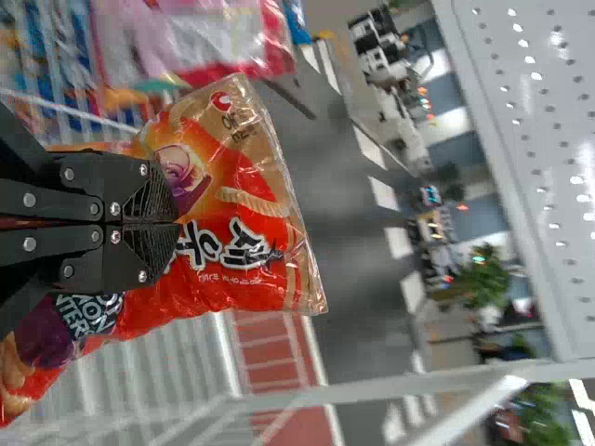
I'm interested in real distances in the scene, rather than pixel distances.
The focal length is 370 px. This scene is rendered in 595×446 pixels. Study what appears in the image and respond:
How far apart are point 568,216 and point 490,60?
153 mm

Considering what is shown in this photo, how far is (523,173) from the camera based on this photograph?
0.31 metres

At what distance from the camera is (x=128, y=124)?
43.5cm

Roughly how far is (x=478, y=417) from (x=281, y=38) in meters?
0.41

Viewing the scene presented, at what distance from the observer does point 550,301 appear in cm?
30.1

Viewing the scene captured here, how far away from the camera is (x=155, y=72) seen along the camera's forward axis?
0.38m

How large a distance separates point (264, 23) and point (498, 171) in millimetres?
288

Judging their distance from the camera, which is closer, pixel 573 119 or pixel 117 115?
pixel 573 119

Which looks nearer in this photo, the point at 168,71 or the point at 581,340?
the point at 581,340

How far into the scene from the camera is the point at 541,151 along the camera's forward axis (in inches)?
12.18

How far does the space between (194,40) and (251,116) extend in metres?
0.27

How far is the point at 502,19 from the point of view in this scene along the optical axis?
0.33 m

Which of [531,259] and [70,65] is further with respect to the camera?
[70,65]

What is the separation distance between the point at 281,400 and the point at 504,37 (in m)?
0.43

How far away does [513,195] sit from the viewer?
12.42 inches

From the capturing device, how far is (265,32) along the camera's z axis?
40.2 centimetres

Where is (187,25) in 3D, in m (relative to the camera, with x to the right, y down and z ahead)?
(-0.119, -0.204, 0.379)

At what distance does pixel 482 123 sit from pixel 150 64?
333 millimetres

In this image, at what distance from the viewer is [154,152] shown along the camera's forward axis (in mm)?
164

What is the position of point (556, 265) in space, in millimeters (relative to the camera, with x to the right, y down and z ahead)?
(211, 37, 301)

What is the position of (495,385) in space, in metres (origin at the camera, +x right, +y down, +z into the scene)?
(0.155, 0.132, 0.290)
